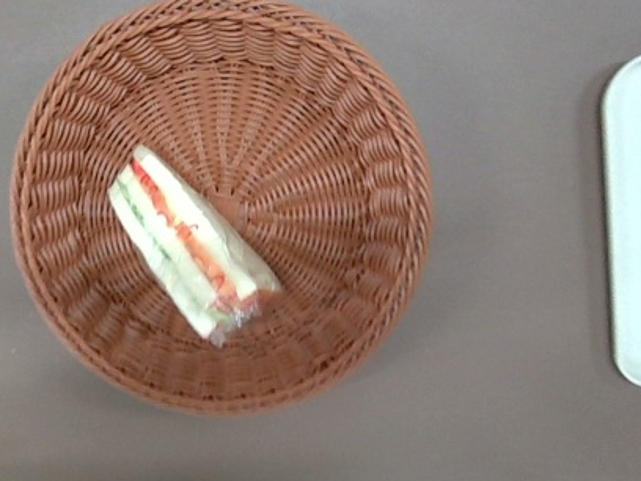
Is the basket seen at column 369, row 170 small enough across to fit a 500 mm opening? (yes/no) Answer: Yes
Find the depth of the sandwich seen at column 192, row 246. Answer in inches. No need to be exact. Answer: About 15 in
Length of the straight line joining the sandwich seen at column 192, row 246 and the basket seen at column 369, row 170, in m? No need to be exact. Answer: About 0.15 m
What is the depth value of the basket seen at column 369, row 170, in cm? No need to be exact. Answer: About 45 cm
